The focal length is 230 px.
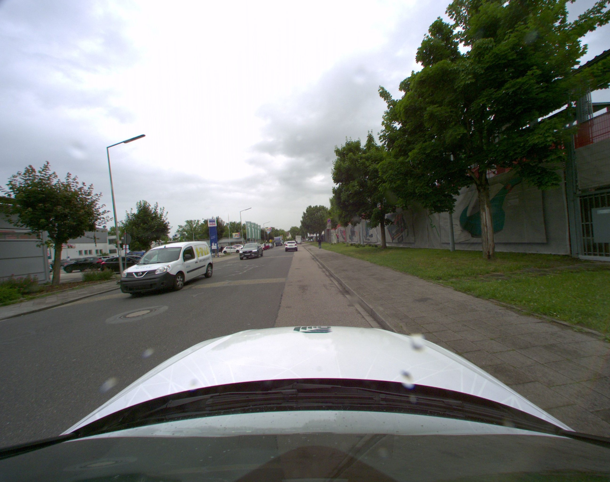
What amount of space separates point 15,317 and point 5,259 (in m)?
9.61

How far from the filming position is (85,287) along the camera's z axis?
12331mm

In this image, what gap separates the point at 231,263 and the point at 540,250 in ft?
63.5

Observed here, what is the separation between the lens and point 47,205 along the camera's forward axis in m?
11.8

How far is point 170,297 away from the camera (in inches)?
272

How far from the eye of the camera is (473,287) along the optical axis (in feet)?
16.2

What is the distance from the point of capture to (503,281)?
16.6 ft

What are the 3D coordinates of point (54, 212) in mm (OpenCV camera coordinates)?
(-13611, -1451, 12193)

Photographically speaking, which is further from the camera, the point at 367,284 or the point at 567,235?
the point at 567,235

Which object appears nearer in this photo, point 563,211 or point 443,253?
point 563,211

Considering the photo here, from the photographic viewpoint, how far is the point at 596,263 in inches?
254

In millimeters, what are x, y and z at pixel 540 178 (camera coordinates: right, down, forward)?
(6556, -1725, 6467)

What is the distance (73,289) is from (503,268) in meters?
18.5

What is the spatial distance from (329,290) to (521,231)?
8298 mm

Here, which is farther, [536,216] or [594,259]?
[536,216]

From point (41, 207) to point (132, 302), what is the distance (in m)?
10.4

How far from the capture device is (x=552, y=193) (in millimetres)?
7784

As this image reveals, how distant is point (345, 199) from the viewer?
54.8 feet

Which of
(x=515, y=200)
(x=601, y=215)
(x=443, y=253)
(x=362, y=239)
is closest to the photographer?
(x=601, y=215)

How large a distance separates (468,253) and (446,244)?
3.81 m

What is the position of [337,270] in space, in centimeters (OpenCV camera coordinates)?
(123, 133, 988)

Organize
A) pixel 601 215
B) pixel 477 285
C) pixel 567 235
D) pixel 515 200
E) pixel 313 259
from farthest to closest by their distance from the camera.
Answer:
pixel 313 259, pixel 515 200, pixel 567 235, pixel 601 215, pixel 477 285

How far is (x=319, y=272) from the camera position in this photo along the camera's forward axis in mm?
10745
